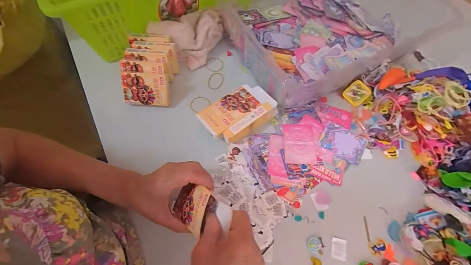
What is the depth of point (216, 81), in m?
0.50
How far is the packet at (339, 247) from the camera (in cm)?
35.6
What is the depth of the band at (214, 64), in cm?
52.6
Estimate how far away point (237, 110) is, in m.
0.42
